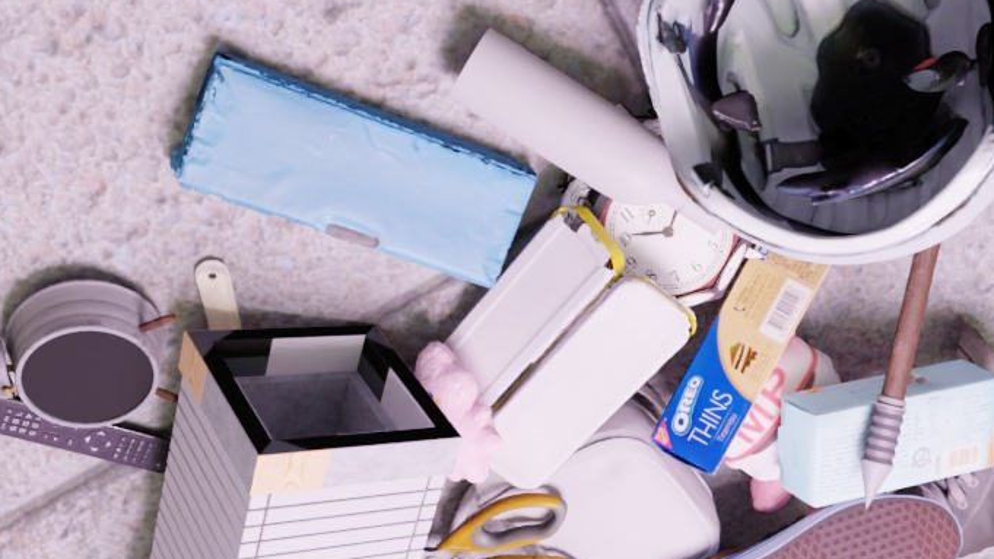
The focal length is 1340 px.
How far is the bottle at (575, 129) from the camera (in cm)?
87.0
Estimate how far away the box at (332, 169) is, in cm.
88.5
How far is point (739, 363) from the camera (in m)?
0.946
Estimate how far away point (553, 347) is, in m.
0.927
